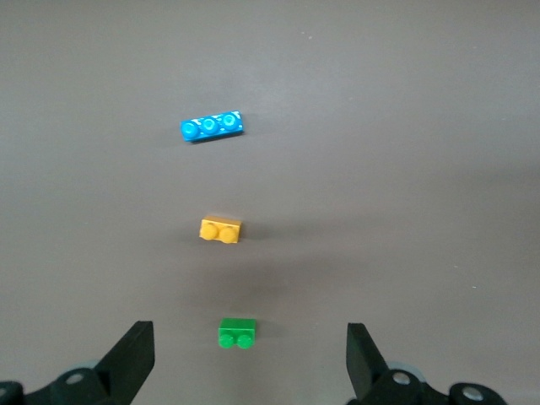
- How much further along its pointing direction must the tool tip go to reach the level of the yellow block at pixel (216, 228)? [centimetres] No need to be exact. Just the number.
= 38
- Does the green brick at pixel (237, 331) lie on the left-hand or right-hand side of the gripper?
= left
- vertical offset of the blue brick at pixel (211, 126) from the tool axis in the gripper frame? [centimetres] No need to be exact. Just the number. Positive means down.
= -15
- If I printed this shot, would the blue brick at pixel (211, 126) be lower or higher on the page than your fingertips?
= higher
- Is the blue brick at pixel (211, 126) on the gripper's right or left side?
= left
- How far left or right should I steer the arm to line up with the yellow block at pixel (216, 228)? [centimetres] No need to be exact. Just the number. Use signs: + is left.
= 8
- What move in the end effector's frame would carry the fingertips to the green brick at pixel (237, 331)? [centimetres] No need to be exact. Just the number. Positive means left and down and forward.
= 5, 20, 40
